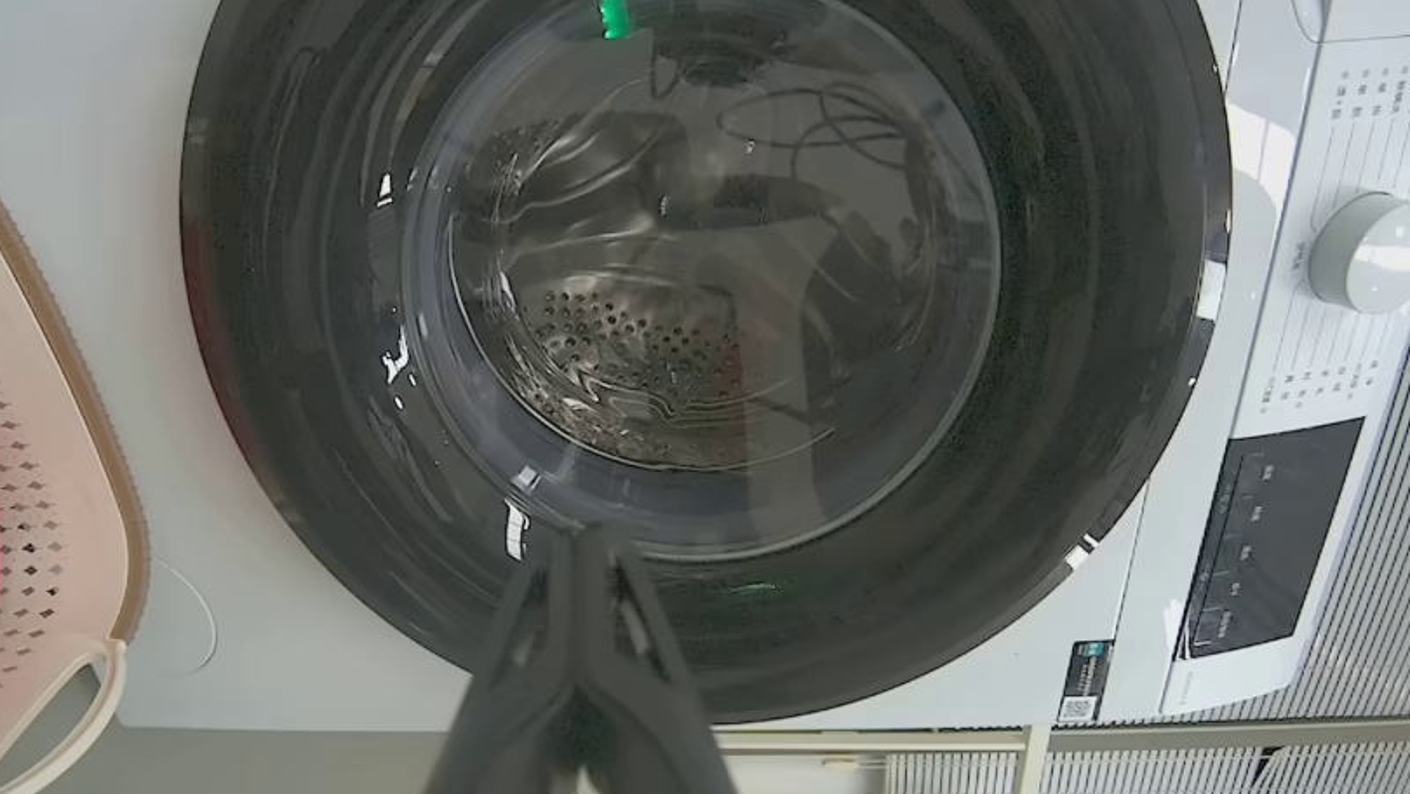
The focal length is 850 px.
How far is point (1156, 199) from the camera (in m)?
0.332
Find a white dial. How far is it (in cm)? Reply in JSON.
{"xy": [1379, 239], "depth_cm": 36.1}
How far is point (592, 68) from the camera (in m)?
0.381
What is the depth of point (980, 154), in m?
0.362
